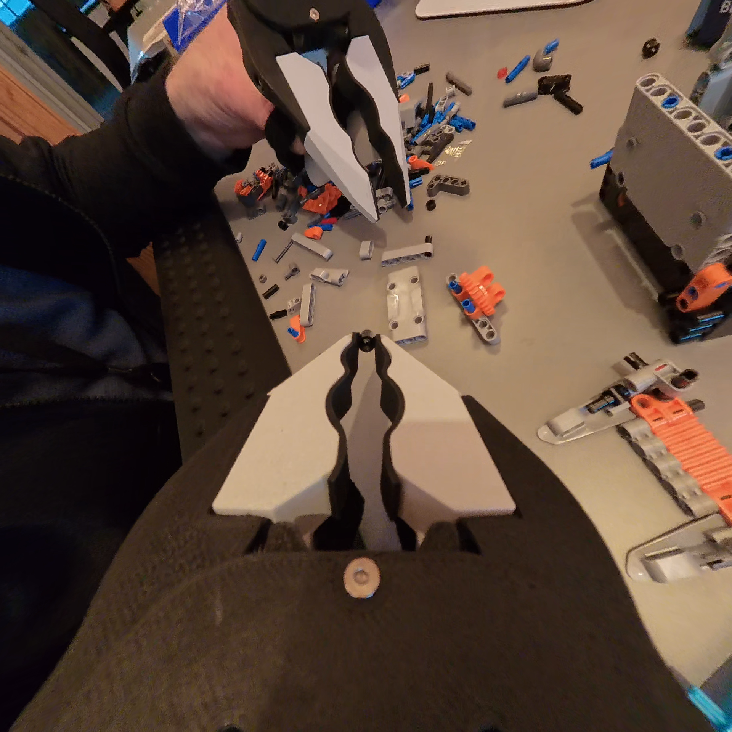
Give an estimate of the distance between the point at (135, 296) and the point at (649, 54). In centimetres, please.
I get 44.6cm.
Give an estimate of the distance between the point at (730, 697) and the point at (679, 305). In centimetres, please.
I get 13.9cm.
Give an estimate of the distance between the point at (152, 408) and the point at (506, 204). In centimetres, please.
I get 30.2cm.
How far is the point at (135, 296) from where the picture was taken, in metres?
Approximately 0.294m.
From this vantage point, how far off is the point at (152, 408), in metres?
That's 0.240m.
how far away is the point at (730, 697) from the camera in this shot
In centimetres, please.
Close to 9.8cm.
